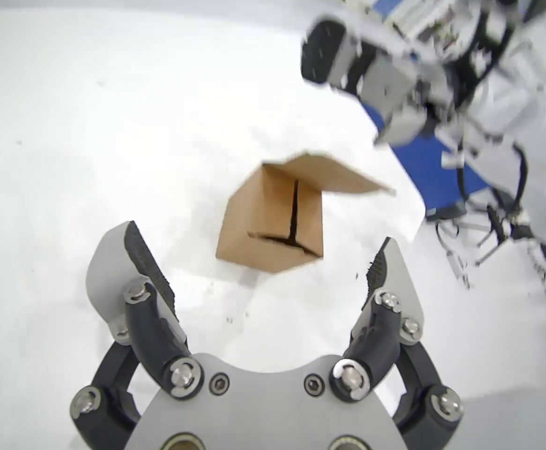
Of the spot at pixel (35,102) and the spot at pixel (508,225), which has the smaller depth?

The spot at pixel (35,102)

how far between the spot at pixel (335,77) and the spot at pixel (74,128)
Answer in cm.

About 26.2 cm

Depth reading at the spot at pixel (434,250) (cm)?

About 220.6 cm

